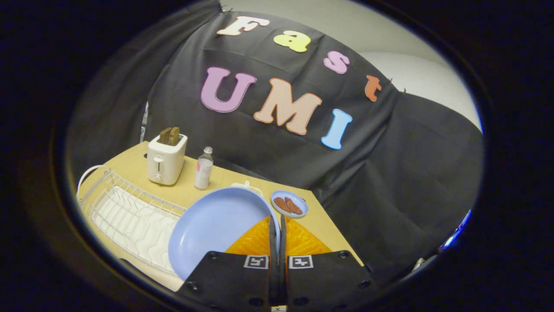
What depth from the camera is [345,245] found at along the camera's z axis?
1.550 feet

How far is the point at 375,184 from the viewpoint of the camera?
86.4 cm

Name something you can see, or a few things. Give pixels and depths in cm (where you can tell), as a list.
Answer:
- tabletop [224,180]: 61.8 cm
- light blue plate [212,229]
- small bottle [203,171]: 45.0 cm

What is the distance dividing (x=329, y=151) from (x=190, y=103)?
947mm

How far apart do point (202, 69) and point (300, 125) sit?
0.733 metres

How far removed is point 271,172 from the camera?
2.957 ft

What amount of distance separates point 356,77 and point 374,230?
1268 millimetres

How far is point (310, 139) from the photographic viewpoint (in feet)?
2.840

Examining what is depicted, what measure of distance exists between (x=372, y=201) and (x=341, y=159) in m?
0.437

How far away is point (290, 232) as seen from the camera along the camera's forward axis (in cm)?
10.8

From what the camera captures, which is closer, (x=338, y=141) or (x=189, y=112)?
(x=189, y=112)

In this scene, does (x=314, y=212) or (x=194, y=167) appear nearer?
(x=194, y=167)

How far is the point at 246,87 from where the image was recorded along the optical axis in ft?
2.207

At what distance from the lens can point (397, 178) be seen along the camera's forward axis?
2.432 ft

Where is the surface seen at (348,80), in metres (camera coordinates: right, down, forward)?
(0.476, -0.645, 0.745)

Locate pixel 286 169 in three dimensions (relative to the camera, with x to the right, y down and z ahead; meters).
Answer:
(0.042, 0.058, 0.907)

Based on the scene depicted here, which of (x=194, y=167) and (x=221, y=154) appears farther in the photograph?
(x=221, y=154)

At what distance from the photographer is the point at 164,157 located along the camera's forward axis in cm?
35.3
